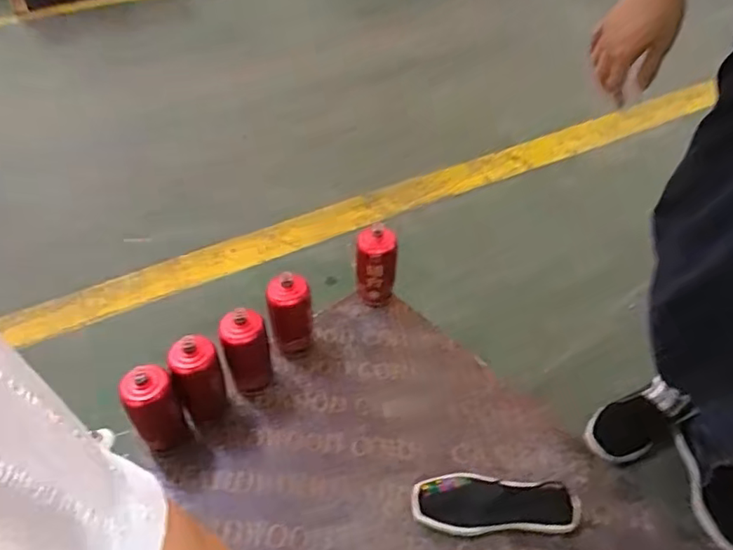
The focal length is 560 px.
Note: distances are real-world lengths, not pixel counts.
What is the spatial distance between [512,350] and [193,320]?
2.347 feet

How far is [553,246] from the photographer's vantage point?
140.3 cm

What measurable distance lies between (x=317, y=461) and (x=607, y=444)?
0.539m

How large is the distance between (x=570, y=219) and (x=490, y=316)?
0.369 meters

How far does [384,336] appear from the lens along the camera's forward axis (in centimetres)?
107.9

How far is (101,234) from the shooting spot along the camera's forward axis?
138.1cm

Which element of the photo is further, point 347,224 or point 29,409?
point 347,224

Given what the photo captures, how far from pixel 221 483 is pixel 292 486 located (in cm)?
11.3

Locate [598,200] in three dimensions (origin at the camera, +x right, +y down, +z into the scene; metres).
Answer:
(0.578, -0.187, 1.444)

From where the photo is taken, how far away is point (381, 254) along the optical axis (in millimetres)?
1050

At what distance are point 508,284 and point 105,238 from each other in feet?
3.320

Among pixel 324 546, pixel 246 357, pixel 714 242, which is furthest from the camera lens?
pixel 246 357

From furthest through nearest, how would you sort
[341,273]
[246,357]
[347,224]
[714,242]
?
[347,224] > [341,273] > [246,357] > [714,242]

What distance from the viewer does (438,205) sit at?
1.458m

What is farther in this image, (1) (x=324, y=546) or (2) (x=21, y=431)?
(1) (x=324, y=546)

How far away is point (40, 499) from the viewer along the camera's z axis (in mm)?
193

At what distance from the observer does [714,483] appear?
3.190 feet

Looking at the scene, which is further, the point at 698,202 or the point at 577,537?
the point at 577,537

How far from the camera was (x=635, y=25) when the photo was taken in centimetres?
64.5

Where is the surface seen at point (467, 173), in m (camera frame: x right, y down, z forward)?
(0.276, -0.280, 1.568)

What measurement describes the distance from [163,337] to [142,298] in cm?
12.8

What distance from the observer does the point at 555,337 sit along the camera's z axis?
128.4 cm

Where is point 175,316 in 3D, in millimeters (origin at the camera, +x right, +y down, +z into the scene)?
(-438, 96, 1248)
